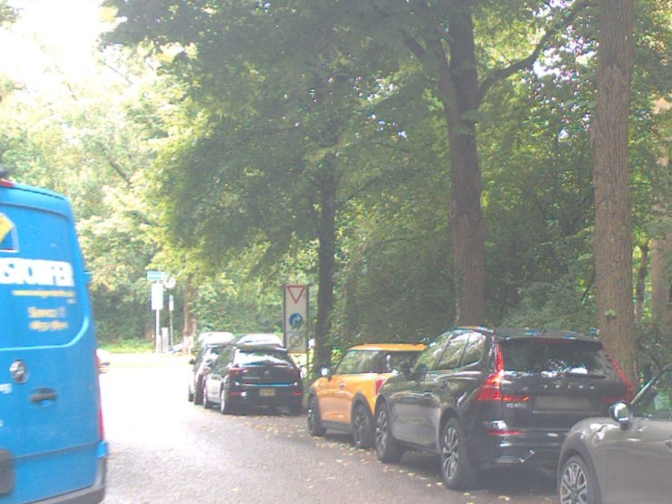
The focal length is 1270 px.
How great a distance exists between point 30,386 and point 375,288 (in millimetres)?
19704

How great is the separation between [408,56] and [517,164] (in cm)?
544

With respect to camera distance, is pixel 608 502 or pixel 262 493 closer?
pixel 608 502

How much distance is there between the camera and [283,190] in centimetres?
3304

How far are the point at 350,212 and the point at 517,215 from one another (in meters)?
6.83

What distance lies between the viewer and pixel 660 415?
9.32 m

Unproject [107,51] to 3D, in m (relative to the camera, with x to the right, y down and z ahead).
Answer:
(-3.83, -3.23, 22.32)

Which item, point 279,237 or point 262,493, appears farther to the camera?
point 279,237

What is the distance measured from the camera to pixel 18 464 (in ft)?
23.4

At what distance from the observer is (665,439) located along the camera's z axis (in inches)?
351

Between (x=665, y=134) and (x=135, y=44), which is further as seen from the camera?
(x=665, y=134)

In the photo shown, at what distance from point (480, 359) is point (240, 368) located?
595 inches

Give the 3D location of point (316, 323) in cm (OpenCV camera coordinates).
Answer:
(-50, 179, 3369)

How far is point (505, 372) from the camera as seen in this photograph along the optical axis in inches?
494

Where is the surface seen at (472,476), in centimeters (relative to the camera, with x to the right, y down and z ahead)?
(138, 218, 1278)

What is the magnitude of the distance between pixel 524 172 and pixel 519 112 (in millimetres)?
1854

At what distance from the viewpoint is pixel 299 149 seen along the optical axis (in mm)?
35694

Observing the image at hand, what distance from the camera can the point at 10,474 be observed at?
700 cm

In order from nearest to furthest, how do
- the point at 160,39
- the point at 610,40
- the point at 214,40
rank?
the point at 610,40
the point at 214,40
the point at 160,39

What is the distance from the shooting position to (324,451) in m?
17.1

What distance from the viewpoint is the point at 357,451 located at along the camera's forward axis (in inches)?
675

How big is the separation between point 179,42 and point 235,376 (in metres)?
7.56

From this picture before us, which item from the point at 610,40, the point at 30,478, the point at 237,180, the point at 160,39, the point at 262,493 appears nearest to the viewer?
the point at 30,478
